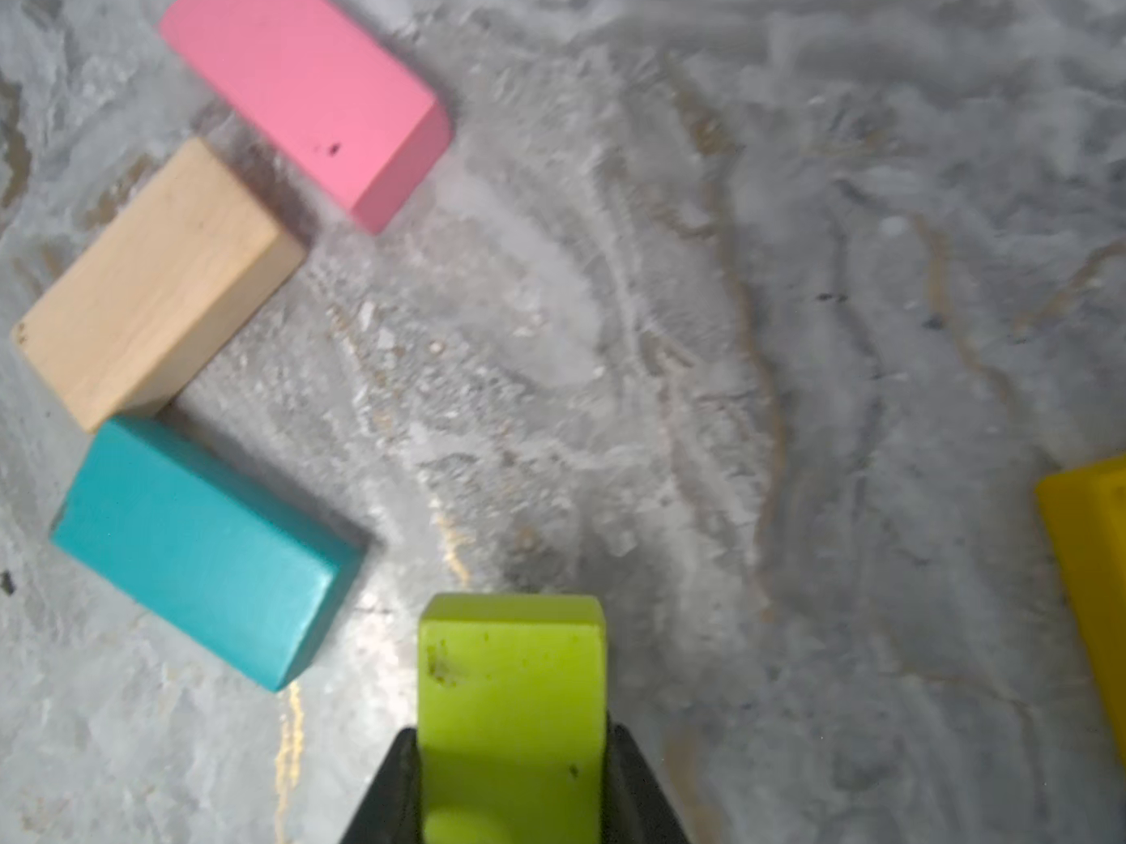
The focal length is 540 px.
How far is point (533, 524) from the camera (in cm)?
11.9
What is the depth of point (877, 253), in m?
0.12
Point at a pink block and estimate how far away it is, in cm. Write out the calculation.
Position in the image: (307, 94)
Endpoints: (260, 131), (359, 25)
Span in pixels = sqrt((359 - 260)^2 + (131 - 25)^2) = 145 px
Real span ≈ 2.9 cm
Distance from the camera = focal length * real span / span in pixels = 540 * 2.9 / 145 = 10.8 cm
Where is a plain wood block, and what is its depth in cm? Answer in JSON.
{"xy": [157, 284], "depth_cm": 11.5}
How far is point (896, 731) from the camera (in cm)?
11.3
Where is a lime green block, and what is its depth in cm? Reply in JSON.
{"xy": [513, 673], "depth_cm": 7.7}
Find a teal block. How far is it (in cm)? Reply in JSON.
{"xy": [210, 547], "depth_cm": 11.2}
